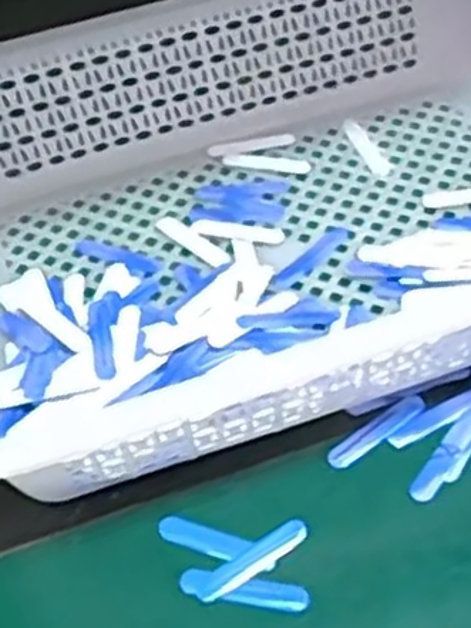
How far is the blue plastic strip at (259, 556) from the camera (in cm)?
39.5
